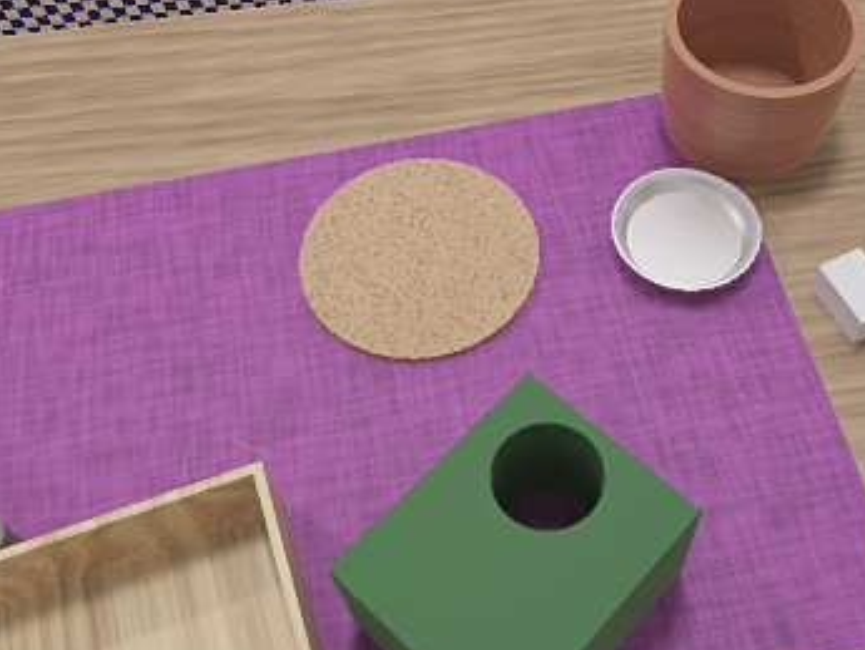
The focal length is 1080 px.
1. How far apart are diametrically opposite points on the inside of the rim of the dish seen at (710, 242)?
approx. 6.0 cm
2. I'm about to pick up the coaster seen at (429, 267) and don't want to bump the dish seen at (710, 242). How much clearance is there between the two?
approx. 3.1 cm
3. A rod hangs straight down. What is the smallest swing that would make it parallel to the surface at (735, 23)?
approx. 5°
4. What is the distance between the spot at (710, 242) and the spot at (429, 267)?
approx. 11.9 cm
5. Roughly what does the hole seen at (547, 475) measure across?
approx. 3.6 cm
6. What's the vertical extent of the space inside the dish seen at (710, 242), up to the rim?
approx. 0.9 cm
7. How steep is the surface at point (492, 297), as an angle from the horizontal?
approx. 0°
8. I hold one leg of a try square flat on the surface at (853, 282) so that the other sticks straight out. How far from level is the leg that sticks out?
approx. 89°
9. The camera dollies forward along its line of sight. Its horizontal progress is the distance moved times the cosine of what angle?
approx. 59°
